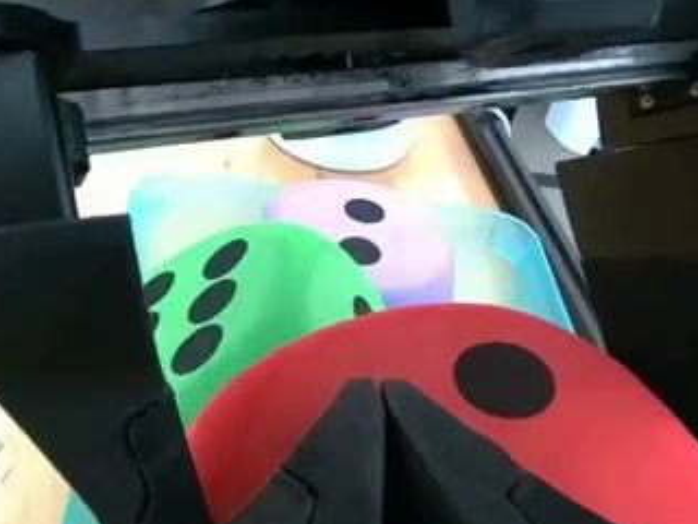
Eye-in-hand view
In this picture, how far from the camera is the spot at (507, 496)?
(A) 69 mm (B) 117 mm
(A)
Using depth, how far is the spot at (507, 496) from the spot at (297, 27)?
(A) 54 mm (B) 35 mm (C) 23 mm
(A)
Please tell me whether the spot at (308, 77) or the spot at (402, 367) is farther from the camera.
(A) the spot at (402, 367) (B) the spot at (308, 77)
(A)
